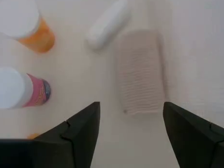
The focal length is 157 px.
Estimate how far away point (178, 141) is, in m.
0.082
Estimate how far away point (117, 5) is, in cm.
21.8
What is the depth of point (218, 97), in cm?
23.2
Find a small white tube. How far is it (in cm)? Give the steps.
Pixel: (107, 22)
Edges: (89, 45), (127, 3)
Apparent size = √((127 - 89)² + (45 - 3)²) = 57 px
True size ≈ 8.0 cm
Distance from the camera = focal length × true size / apparent size = 157 × 8.0 / 57 = 22.0 cm
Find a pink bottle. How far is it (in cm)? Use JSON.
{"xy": [11, 88], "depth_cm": 14.4}
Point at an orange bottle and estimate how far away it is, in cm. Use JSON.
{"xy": [24, 26], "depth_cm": 15.9}
